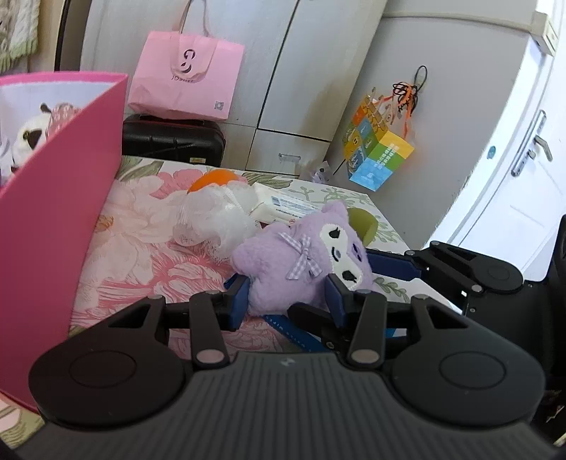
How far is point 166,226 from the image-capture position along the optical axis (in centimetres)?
22.5

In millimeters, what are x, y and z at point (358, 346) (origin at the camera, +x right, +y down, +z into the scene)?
(19, 34, 63)

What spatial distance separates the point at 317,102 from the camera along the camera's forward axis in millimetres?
979

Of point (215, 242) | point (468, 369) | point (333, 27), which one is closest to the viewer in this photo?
point (468, 369)

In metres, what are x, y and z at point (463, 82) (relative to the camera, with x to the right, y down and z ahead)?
(0.473, -0.363, 0.516)

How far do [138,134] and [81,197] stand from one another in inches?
23.97

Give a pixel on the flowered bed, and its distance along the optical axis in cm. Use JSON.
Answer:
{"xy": [141, 254], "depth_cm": 19.0}

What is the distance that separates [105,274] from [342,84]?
3.430 feet

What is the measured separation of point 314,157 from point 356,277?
3.395ft

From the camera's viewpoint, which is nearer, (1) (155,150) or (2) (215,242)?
(2) (215,242)

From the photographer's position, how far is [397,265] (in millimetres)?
182

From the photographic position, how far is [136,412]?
0.118 ft

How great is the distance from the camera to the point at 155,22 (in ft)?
1.928

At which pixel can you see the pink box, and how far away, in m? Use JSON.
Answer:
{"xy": [60, 219], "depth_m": 0.111}

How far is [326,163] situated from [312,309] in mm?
1030

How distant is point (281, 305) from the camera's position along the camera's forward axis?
0.150 m

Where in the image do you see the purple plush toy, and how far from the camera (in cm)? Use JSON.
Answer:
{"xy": [300, 262], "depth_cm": 15.8}

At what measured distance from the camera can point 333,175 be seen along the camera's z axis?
1099mm

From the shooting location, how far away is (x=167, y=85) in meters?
0.641

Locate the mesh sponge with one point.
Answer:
(212,223)

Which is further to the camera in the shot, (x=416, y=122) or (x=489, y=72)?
(x=416, y=122)
